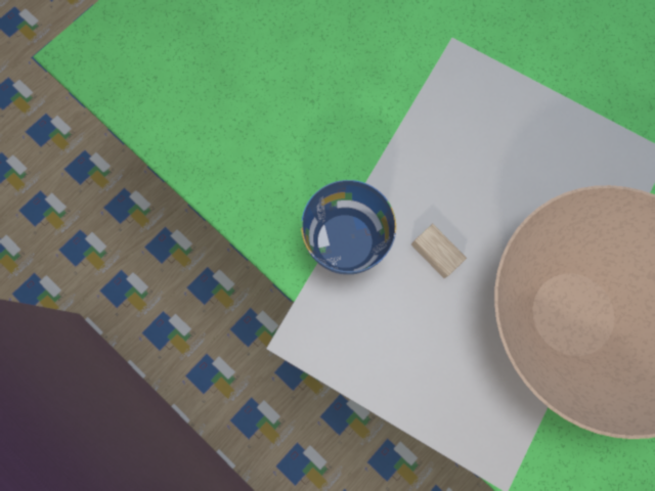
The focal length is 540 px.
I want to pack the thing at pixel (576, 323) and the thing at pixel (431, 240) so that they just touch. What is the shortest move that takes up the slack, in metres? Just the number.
0.056
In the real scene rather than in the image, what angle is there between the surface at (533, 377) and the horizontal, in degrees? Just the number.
57
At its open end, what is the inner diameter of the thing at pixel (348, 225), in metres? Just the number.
0.094
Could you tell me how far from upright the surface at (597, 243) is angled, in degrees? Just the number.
39
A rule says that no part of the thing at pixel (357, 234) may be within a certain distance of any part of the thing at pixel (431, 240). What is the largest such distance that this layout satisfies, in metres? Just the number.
0.035
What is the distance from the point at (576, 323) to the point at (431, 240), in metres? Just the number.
0.189
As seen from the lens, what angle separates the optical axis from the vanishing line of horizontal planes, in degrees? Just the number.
78
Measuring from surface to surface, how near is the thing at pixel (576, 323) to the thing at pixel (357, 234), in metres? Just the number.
0.104
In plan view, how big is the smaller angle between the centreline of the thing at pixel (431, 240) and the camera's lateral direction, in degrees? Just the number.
47
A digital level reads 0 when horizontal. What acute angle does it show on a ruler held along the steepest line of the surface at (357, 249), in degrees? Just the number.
0
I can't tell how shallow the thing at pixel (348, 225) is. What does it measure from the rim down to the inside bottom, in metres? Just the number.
0.076
